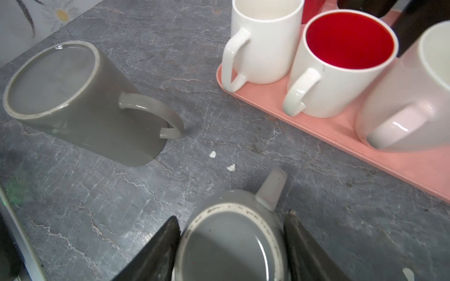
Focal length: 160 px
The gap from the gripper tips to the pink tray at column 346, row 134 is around 186 millimetres.
